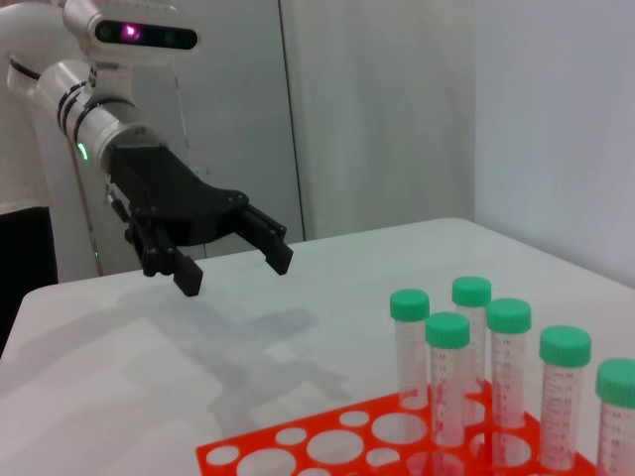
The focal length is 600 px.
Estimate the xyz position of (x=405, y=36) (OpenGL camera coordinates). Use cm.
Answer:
(15.8, 39.7, -117.7)

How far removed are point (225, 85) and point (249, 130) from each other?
0.152 metres

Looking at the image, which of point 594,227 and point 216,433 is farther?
point 594,227

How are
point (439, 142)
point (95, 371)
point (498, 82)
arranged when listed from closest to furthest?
1. point (95, 371)
2. point (498, 82)
3. point (439, 142)

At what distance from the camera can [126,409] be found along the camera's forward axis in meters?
0.474

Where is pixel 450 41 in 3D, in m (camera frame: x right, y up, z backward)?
(0.218, 0.342, -1.040)

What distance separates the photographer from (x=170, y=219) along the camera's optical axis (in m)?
0.407

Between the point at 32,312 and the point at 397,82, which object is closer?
the point at 32,312

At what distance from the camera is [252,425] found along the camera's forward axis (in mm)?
443

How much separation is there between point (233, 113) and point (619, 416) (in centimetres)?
174.2

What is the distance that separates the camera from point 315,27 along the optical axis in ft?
5.195

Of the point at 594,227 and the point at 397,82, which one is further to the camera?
the point at 397,82

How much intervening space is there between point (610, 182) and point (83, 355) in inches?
22.46

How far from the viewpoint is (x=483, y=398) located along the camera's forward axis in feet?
1.143

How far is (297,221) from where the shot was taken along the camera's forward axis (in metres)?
2.024

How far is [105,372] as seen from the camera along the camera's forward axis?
0.529 meters

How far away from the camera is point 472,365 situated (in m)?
0.350

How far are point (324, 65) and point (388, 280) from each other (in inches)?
39.66

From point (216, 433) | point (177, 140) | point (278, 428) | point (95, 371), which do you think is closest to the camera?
point (278, 428)

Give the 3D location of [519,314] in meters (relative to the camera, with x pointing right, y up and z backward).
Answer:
(0.097, -0.038, -0.302)

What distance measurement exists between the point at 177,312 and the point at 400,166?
75.9cm

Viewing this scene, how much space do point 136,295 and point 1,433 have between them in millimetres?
262

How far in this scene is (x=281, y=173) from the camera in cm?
195.9
